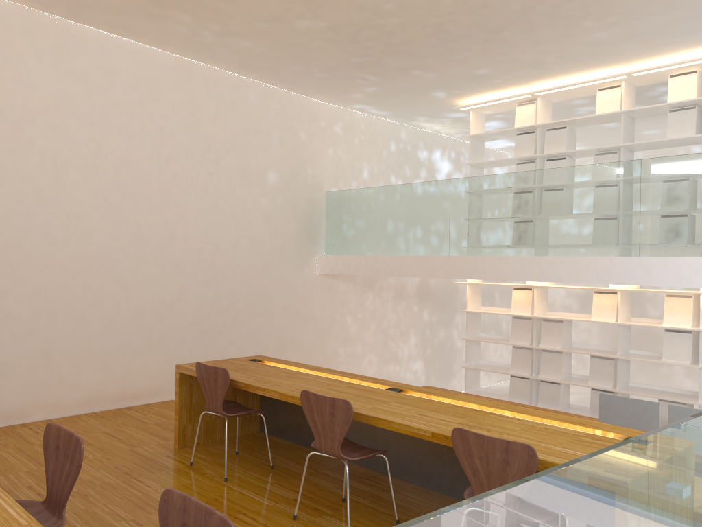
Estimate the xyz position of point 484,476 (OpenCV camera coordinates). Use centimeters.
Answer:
(53, 85, 242)

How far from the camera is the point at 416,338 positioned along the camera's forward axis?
28.3ft

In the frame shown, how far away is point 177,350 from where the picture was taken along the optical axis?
19.6 feet

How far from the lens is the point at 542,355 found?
6.59 meters

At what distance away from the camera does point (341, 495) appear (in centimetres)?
358

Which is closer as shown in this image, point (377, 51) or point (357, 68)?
point (377, 51)

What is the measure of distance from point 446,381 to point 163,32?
6179 mm

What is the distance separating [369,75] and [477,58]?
3.85 ft

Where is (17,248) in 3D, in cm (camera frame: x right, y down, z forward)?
(-272, -13, 495)

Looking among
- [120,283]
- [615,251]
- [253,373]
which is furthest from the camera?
[120,283]

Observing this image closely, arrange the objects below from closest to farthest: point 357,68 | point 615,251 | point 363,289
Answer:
point 615,251 → point 357,68 → point 363,289

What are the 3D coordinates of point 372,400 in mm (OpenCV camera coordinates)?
(120, 760, 3377)

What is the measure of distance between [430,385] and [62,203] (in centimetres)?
566

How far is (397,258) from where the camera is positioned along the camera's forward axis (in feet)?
20.9

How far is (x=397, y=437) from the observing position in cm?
387

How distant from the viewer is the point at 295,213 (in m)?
7.03

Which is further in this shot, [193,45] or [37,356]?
[193,45]

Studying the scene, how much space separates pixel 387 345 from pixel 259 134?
10.9 feet

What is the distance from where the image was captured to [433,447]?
3.67m

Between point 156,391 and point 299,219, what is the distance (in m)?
2.47

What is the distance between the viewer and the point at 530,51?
17.9ft

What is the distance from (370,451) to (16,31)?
14.4ft

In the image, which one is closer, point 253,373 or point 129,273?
point 253,373
